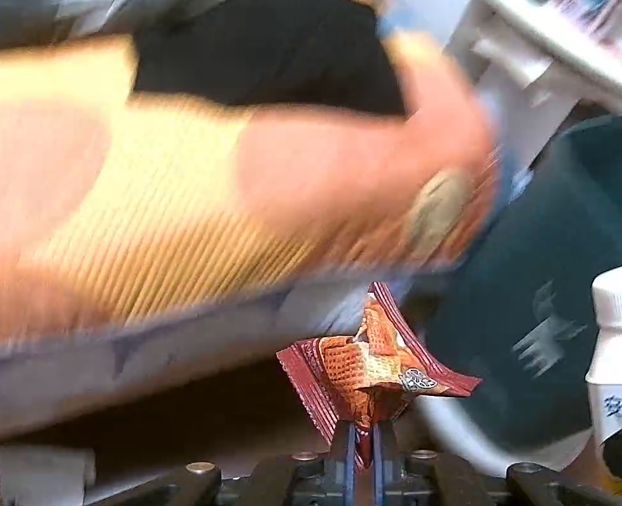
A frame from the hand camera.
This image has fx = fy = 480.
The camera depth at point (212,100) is 33.8cm.
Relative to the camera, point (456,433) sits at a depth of 47.3cm.
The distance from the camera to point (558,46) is 61.4cm.
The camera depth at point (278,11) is 36.0cm.
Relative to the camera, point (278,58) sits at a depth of 34.3cm.
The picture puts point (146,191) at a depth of 29.1cm.
